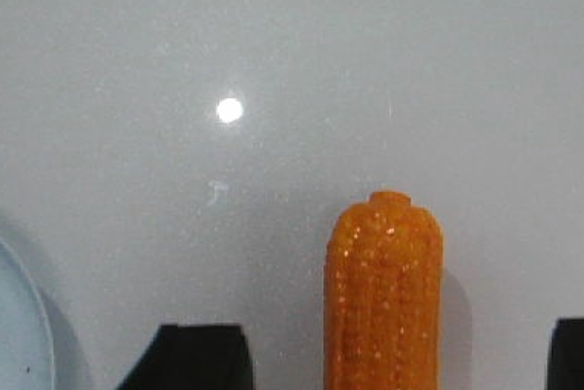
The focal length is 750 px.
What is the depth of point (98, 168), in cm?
34.3
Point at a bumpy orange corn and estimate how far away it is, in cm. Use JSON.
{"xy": [388, 244], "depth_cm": 28.0}
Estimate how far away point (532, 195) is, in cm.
33.0
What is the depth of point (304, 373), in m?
0.306
